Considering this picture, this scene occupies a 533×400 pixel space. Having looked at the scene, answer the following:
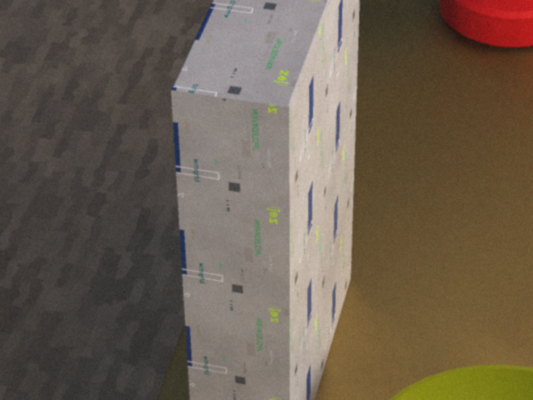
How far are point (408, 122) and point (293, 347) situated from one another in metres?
0.364

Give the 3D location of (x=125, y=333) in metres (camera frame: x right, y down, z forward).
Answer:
(-0.201, 0.190, 2.400)

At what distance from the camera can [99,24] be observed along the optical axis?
2.961 metres

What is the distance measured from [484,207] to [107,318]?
4.238ft

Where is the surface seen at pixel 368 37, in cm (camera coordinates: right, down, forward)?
(8.2, -13.0, 135.3)

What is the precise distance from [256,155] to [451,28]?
1.792ft

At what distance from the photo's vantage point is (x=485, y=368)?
99.7cm

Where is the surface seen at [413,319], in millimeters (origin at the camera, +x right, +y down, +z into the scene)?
(98, 79, 1118)

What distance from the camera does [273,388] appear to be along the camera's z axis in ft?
3.164

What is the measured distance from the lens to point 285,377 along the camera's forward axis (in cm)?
95.6

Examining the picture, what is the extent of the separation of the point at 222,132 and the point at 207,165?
0.97 inches

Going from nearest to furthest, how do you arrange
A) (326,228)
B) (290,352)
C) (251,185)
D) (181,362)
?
1. (251,185)
2. (290,352)
3. (326,228)
4. (181,362)

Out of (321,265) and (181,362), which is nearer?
(321,265)

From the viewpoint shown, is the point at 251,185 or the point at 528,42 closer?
the point at 251,185

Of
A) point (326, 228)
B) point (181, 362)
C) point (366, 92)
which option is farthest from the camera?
point (366, 92)

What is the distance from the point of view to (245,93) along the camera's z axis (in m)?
0.832

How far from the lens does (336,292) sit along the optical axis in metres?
1.086

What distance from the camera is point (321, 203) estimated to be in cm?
96.9

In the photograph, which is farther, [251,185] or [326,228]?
[326,228]

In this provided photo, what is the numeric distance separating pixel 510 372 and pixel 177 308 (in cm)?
146.5

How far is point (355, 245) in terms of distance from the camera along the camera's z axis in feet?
3.846

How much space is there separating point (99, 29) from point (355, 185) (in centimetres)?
179.0

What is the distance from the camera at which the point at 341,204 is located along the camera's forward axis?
1.048 m
